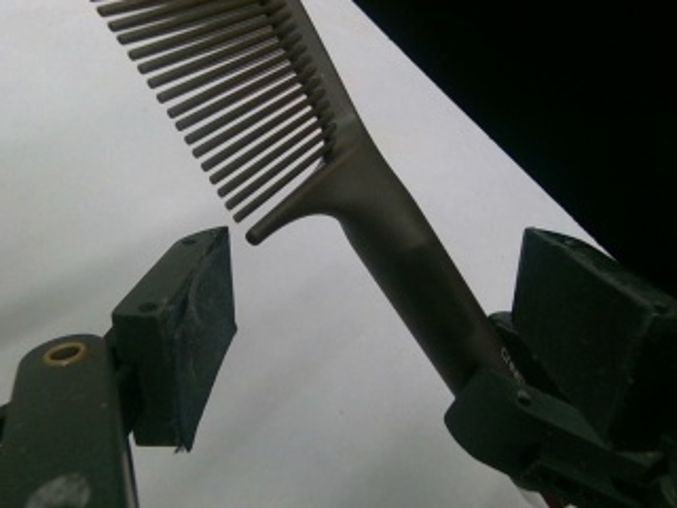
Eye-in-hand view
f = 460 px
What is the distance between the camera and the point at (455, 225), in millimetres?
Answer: 317mm, roughly.
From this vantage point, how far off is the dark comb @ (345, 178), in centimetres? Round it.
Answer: It's about 10cm away.
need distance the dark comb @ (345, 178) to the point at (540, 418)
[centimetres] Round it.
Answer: Around 7cm.
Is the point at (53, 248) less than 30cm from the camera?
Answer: yep
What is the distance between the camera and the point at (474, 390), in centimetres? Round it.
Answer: The depth is 11cm.
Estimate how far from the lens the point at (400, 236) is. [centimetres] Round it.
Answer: 10cm, roughly.
